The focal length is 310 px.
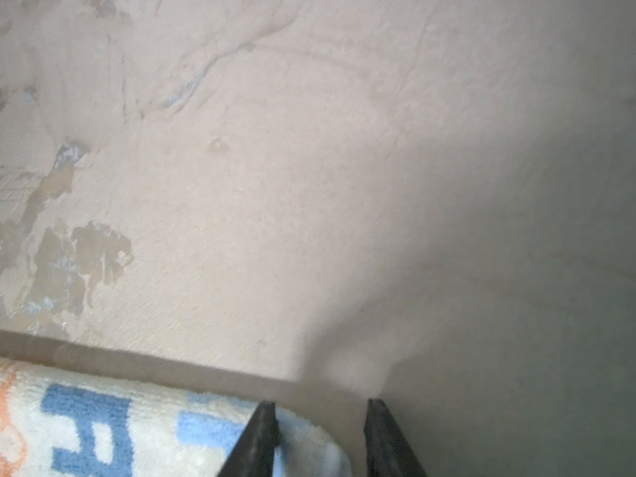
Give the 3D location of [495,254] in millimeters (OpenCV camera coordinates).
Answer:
(53, 5, 93)

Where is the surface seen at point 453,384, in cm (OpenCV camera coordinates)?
(4.1, 4.1, 9.3)

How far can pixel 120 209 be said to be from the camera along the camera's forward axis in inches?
5.59

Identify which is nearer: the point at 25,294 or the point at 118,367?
the point at 118,367

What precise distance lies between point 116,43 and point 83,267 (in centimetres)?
10.1

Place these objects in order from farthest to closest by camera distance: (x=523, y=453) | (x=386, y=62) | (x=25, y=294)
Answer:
(x=25, y=294), (x=386, y=62), (x=523, y=453)

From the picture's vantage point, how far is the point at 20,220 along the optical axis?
0.16 meters

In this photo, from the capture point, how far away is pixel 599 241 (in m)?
0.09

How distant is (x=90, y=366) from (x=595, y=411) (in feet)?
0.60

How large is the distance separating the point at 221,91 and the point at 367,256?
0.09 meters

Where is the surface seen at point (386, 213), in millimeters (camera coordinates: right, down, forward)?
(23, -8, 105)

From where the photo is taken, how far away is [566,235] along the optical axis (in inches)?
3.47

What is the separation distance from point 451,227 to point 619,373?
55 millimetres

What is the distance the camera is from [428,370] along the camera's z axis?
0.10m

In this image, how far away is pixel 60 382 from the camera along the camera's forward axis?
12.9cm

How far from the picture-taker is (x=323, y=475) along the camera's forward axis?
0.09 meters

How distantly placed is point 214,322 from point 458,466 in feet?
0.30

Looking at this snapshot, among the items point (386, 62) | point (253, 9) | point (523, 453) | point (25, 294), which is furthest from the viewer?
point (25, 294)

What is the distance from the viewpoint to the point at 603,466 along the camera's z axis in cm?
8.0

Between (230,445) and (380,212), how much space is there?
3.49 inches

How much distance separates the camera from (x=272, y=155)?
0.396 feet

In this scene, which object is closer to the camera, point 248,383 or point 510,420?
point 510,420

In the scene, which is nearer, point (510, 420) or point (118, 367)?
point (510, 420)
